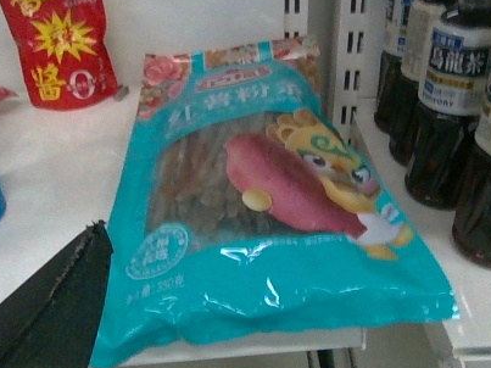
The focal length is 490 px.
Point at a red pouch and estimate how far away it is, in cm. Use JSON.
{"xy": [60, 27], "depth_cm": 49.7}
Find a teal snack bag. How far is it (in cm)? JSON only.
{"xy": [272, 198], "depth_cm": 31.7}
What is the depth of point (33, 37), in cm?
49.1
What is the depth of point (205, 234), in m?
0.298
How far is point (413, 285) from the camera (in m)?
0.270
